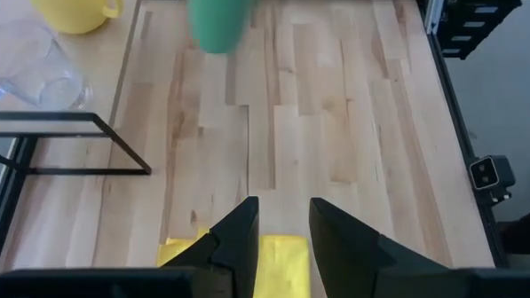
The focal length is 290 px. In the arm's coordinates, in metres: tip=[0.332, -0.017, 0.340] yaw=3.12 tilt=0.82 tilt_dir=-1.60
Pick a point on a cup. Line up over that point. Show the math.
Cup: pixel (20, 59)
Going straight down, the gripper lands at: (264, 279)
Gap right in the picture ≈ -0.259 m
Gap up in the picture ≈ 0.194 m
Picture right, in the arm's axes = (cos(yaw), sin(yaw)) = (cos(3.12), sin(3.12)) = (-1.000, 0.022)
Picture up, in the arm's axes = (-sin(yaw), cos(yaw)) = (-0.022, -1.000)
Move = gap right · picture right + gap up · picture up = -0.259 · (-1.000, 0.022) + 0.194 · (-0.022, -1.000) = (0.255, -0.200) m
Goal = tip + move = (0.332, -0.017) + (0.255, -0.200) = (0.587, -0.217) m
Length of the move = √(0.255² + (-0.200)²) = 0.324 m
Already lined up (within 0.02 m)? 0.324 ≥ 0.02, so no
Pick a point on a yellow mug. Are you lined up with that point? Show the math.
Yellow mug: pixel (75, 14)
Going straight down, the gripper lands at: (264, 279)
Gap right in the picture ≈ -0.236 m
Gap up in the picture ≈ 0.286 m
Picture right, in the arm's axes = (cos(yaw), sin(yaw)) = (cos(3.12), sin(3.12)) = (-1.000, 0.022)
Picture up, in the arm's axes = (-sin(yaw), cos(yaw)) = (-0.022, -1.000)
Move = gap right · picture right + gap up · picture up = -0.236 · (-1.000, 0.022) + 0.286 · (-0.022, -1.000) = (0.230, -0.291) m
Goal = tip + move = (0.332, -0.017) + (0.230, -0.291) = (0.562, -0.308) m
Length of the move = √(0.230² + (-0.291)²) = 0.371 m
Lined up (within 0.02 m)? 0.371 ≥ 0.02, so no
